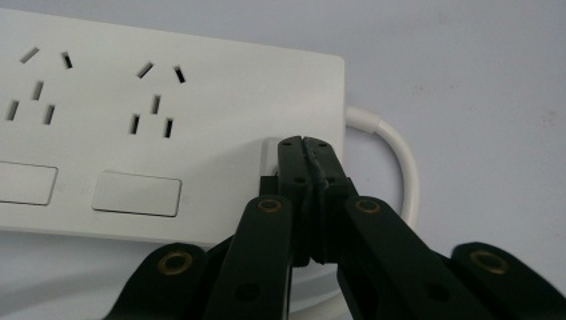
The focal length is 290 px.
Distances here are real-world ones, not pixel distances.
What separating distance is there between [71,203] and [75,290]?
0.042m

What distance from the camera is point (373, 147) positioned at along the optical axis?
146mm

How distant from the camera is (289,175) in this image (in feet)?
0.271

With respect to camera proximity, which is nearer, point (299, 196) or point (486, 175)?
point (299, 196)

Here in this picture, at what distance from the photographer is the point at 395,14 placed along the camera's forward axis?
168 mm

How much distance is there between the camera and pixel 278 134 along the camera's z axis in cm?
11.7

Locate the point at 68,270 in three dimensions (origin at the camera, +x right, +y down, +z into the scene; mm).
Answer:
(-88, 46, 118)

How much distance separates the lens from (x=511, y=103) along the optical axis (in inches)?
6.38

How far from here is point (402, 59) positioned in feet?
0.528

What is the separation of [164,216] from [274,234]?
5.7cm

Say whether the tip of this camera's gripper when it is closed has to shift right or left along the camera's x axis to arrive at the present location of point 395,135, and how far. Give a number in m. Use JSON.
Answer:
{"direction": "right", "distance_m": 0.044}

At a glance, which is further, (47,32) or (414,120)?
(414,120)

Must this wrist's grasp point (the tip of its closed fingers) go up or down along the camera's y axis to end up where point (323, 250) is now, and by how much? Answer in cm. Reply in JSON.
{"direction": "down", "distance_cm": 1.9}

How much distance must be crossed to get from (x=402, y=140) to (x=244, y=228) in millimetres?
101

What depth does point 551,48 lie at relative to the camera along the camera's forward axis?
175 millimetres

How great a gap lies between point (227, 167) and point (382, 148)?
81 millimetres

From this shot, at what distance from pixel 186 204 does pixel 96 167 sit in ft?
0.117

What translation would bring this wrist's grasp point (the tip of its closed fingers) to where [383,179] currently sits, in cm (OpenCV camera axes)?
(4.0, 0.3, 3.0)

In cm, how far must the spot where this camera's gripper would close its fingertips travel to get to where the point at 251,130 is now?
2.9

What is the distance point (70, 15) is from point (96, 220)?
113 millimetres

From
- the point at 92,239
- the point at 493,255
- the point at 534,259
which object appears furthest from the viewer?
the point at 534,259

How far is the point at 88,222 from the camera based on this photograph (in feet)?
0.331

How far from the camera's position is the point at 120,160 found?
0.351ft

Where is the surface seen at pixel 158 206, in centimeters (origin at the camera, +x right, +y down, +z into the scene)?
(-4.5, 1.7, 10.4)

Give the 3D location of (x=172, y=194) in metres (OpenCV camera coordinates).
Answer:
(-0.040, 0.013, 0.106)

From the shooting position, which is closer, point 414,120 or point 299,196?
point 299,196

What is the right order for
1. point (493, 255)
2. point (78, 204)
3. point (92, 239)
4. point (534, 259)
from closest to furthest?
point (493, 255)
point (78, 204)
point (92, 239)
point (534, 259)
